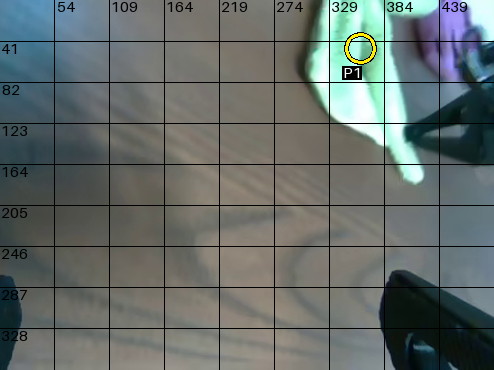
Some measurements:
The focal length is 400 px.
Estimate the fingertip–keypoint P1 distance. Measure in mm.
Approximately 363 mm.
